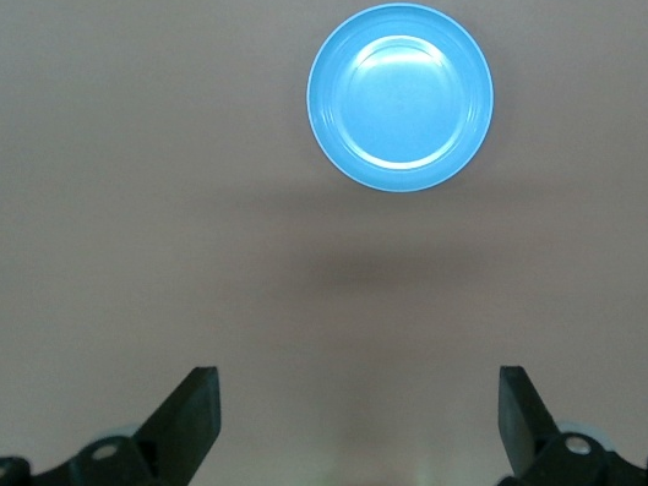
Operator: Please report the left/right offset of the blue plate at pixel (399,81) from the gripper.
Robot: 1.9 cm to the right
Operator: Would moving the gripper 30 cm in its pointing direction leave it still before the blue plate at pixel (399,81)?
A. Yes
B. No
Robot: A
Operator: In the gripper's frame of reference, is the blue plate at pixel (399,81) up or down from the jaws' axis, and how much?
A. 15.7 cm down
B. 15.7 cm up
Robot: B
